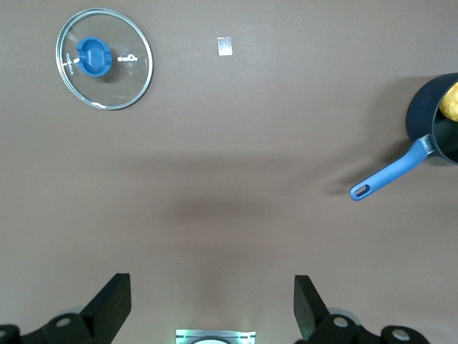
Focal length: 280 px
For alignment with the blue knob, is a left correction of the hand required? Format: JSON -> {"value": true}
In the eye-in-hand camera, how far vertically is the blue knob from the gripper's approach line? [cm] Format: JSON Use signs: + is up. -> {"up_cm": 22.6}
